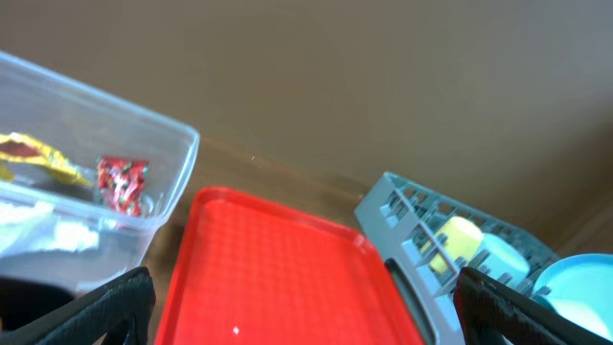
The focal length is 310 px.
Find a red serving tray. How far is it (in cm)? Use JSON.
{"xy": [282, 279], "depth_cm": 37.0}
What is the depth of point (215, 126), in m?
0.59
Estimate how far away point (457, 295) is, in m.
0.10
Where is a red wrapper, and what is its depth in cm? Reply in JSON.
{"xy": [122, 172], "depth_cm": 36.0}
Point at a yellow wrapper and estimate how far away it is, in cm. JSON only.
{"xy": [50, 158], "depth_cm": 30.2}
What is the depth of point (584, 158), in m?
0.77
